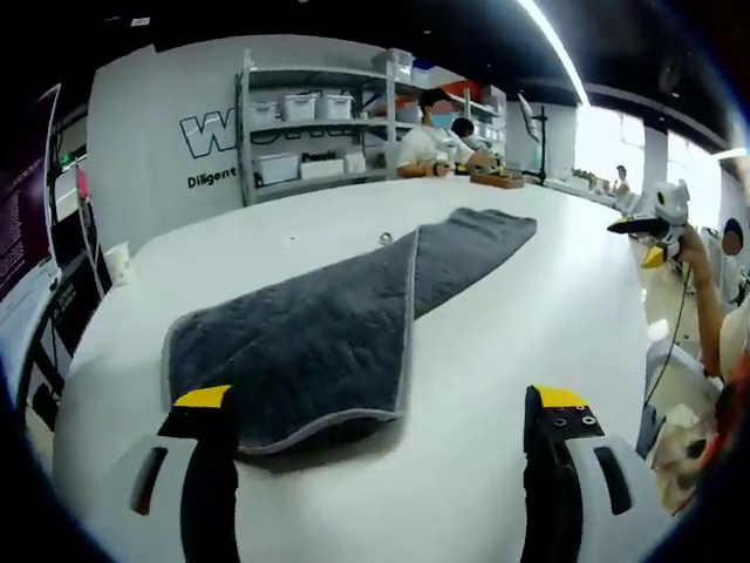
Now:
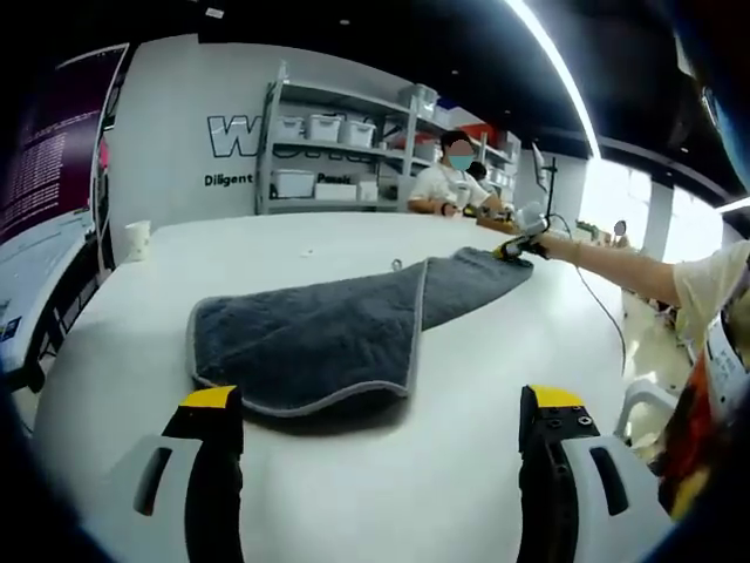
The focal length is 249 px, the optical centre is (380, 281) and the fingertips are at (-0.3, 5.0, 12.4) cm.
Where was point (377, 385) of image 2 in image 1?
[356, 414]
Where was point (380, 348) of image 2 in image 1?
[365, 351]
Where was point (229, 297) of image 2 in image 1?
[203, 310]
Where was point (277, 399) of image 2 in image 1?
[255, 432]
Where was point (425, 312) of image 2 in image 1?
[418, 295]
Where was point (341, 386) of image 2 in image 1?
[320, 410]
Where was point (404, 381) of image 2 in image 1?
[395, 388]
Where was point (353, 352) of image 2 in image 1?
[332, 360]
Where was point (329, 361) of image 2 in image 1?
[306, 376]
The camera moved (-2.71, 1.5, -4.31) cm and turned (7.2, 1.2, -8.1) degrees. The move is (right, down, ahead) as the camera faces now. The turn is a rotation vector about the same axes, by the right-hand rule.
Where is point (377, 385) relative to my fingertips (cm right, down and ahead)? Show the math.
In image 1: (356, 414)
Lens distortion: too large to triangulate
Depth by eye ~ 15.8 cm
Right of the camera ~ -0.2 cm
Down from the camera ~ 7.0 cm
Offset = (right, down, depth) - fingertips = (-0.2, 7.0, 15.8) - (-0.3, 5.0, 12.4) = (0.1, 2.0, 3.4) cm
Is that point where the fingertips would close? no
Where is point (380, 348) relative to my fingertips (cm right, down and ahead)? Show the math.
In image 1: (365, 351)
Lens distortion: small
With the camera's turn undone = (365, 351) rotated by (-7.2, -1.2, 8.1) degrees = (347, 383)
Shift in y = 383 - 348 = 35 px
Pixels from centre = 383 - 281 = 102 px
Depth = (focal length * move down - pixels from centre * move ahead) / shift = (249 * 1.5 - 102 * (-4.31)) / 35 = (373.5 - (-439.62)) / 35 = 813.12 / 35 = 23.2 cm
Right of the camera ~ 0.0 cm
Down from the camera ~ 6.5 cm
Offset = (right, down, depth) - fingertips = (0.0, 6.5, 23.2) - (-0.3, 5.0, 12.4) = (0.3, 1.5, 10.8) cm
Is that point where the fingertips would close? no
